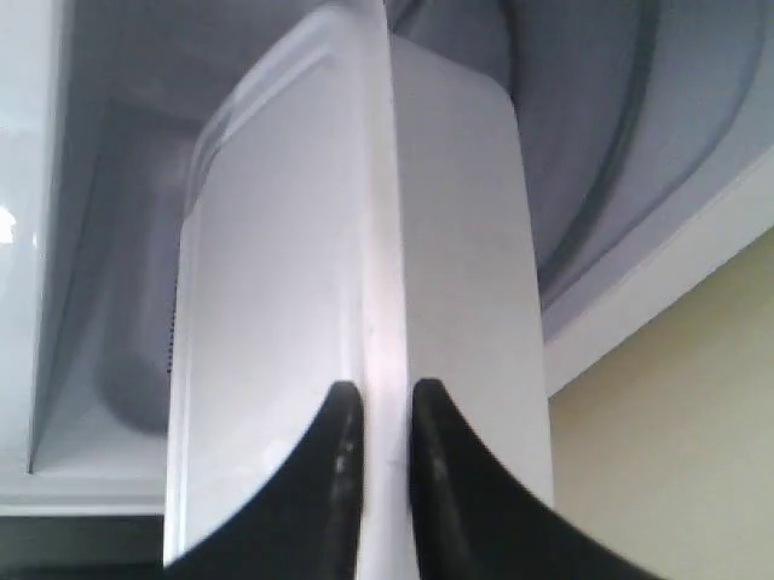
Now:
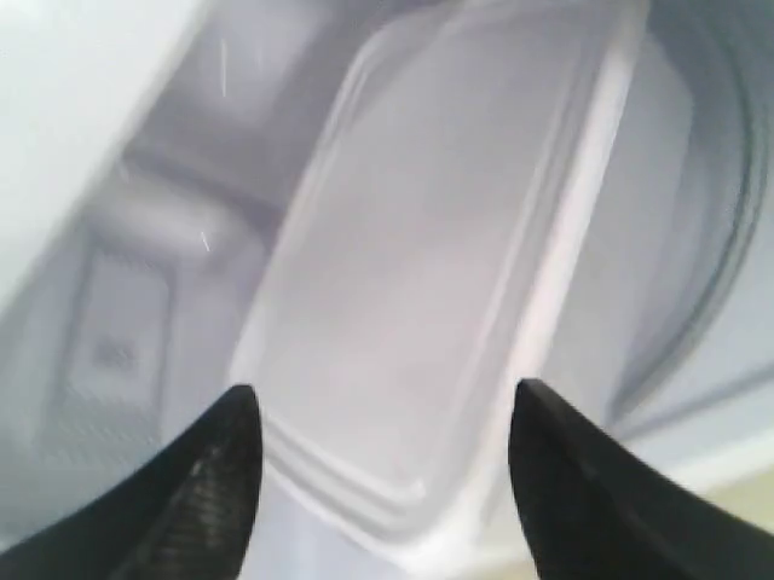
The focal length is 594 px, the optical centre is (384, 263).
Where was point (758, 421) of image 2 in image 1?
[665, 223]
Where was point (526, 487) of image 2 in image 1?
on the gripper
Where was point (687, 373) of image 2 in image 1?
[616, 201]
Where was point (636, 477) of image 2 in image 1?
on the gripper
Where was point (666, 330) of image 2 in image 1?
[599, 170]
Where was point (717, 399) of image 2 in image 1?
[637, 215]
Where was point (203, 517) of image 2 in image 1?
on the gripper
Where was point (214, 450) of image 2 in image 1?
on the gripper
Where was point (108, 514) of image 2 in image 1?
on the gripper
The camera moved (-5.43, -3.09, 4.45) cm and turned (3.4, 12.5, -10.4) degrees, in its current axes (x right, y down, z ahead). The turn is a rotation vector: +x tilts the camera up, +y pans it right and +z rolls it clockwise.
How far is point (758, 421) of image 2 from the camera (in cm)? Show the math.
In image 1: (665, 223)
Lens distortion: small
Corrected for the turn = (665, 223) rotated by (-3.4, -12.5, 10.4) degrees = (519, 296)
Disparity in x = 519 - 758 = -239 px
Pixels from centre = 519 - 384 = 135 px
Depth = (focal length · move right - pixels from centre · move ahead) / disparity = (594 · (-5.43) - 135 · 4.45) / (-239) = (-3225.42 - 600.75) / (-239) = -3826.17 / (-239) = 16.0 cm
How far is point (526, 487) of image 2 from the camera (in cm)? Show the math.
In image 1: it moves with the camera, so can't triangulate
Estimated depth ≈ 10.6 cm
